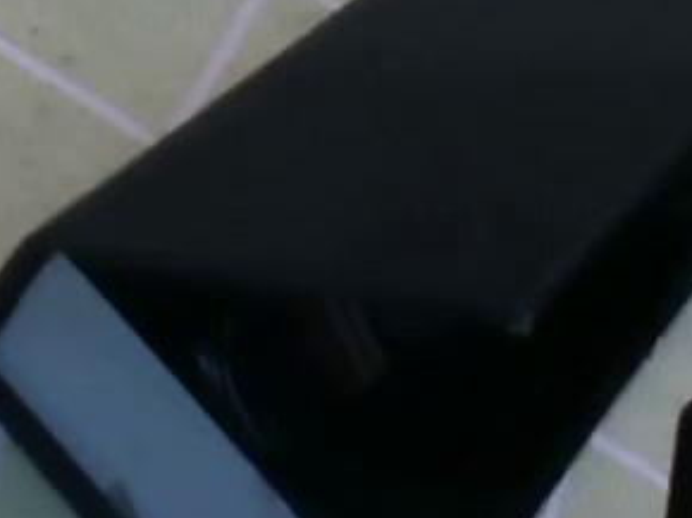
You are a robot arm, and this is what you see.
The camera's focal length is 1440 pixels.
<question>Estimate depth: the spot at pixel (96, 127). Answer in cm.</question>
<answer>21.7 cm</answer>
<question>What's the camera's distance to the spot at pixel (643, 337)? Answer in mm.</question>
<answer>199 mm</answer>
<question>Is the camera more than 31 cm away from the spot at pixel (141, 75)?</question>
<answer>no</answer>
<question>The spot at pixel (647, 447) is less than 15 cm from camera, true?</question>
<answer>no</answer>
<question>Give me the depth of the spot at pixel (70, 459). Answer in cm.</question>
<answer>18.2 cm</answer>
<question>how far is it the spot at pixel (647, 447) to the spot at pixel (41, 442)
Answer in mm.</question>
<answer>104 mm</answer>
